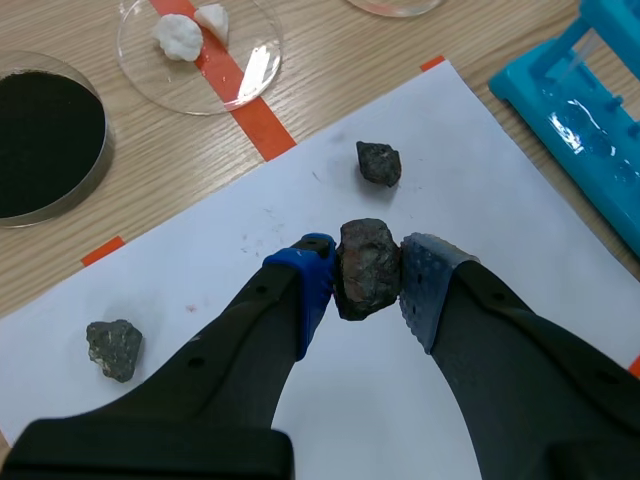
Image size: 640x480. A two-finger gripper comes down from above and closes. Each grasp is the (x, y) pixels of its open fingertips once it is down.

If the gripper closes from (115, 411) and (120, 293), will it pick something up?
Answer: Yes

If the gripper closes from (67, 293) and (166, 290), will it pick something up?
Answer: No

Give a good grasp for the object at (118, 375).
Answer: [[63, 355], [166, 346]]

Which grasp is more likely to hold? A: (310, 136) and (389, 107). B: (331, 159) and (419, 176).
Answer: B

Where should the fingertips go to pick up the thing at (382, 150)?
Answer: [[334, 145], [412, 194]]

